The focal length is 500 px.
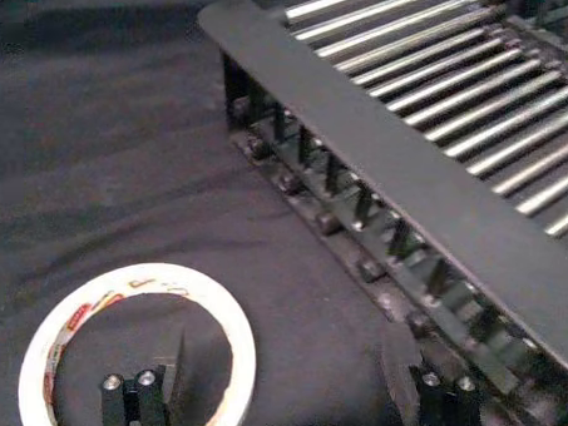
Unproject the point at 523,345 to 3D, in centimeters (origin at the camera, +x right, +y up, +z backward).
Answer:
(9.4, -5.2, -19.8)

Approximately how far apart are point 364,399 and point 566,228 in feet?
0.432

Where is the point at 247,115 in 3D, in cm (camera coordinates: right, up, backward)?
(-2.1, 5.5, -27.9)

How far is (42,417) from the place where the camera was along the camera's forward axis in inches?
7.22

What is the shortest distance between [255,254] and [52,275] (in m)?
0.099

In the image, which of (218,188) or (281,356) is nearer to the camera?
(281,356)

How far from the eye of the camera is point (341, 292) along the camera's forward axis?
0.231 m

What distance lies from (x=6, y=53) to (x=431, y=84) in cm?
31.4

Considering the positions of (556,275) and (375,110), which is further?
(375,110)

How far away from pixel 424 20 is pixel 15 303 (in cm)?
28.3

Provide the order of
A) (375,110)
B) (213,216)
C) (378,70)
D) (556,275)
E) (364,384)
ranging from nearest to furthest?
1. (556,275)
2. (375,110)
3. (364,384)
4. (213,216)
5. (378,70)

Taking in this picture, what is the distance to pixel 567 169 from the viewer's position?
0.910ft

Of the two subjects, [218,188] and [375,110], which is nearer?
[375,110]

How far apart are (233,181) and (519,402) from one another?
0.173 m

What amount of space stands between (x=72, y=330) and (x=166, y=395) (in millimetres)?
83

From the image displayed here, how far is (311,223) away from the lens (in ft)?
0.831

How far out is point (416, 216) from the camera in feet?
0.483

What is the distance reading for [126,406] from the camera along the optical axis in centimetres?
15.1

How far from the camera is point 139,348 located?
0.697 feet

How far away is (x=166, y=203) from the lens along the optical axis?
0.266 meters

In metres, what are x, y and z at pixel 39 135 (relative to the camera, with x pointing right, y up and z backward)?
(-0.154, 0.049, -0.303)

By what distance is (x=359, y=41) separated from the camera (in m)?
0.291

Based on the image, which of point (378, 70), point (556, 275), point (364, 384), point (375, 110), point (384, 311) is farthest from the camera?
point (378, 70)
